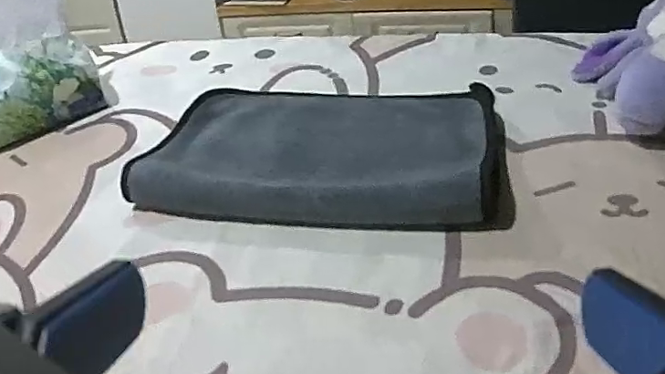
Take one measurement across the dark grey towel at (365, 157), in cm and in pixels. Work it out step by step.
Real span ≈ 29.3 cm
Opposite edges: (128, 163), (500, 155)
Apparent span = √((500 − 128)² + (163 − 155)²) = 372 px
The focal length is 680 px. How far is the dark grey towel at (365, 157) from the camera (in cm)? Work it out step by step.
Distance from the camera = focal length × real span ÷ apparent span = 680 × 29.3 ÷ 372 = 53.6 cm
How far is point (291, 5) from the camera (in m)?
2.34
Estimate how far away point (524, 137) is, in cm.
56.6
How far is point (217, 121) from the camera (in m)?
0.62
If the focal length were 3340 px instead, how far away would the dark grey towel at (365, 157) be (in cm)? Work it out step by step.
Distance from the camera = focal length × real span ÷ apparent span = 3340 × 29.3 ÷ 372 = 263.1 cm
